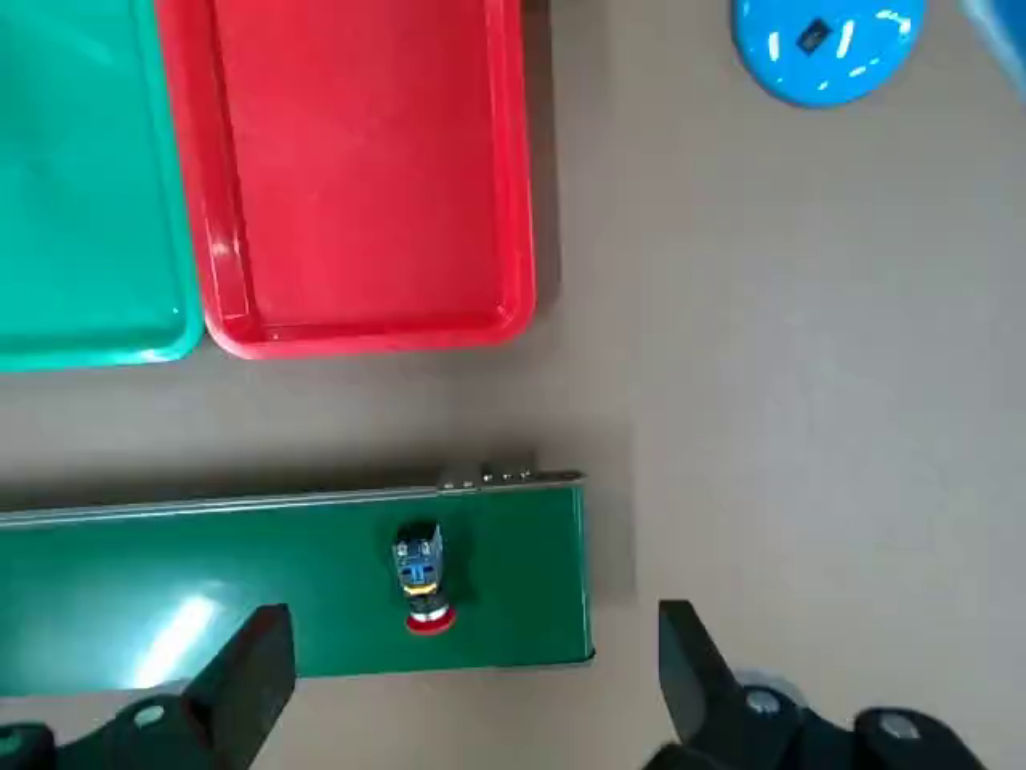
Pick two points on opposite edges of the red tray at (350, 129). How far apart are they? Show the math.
Physical span ≈ 26.1 cm
Opposite edges: (185, 180), (527, 161)
Span in the image = √((527 - 185)² + (180 - 161)²) = 343 px
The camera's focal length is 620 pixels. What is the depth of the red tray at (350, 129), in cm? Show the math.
Distance = focal length × physical span / span in the image = 620 × 26.1 / 343 = 47.2 cm
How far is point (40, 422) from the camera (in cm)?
53.8
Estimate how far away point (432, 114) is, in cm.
48.4
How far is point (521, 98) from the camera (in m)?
0.454
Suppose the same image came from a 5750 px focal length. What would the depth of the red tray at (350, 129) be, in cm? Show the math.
Distance = focal length × physical span / span in the image = 5750 × 26.1 / 343 = 437.5 cm
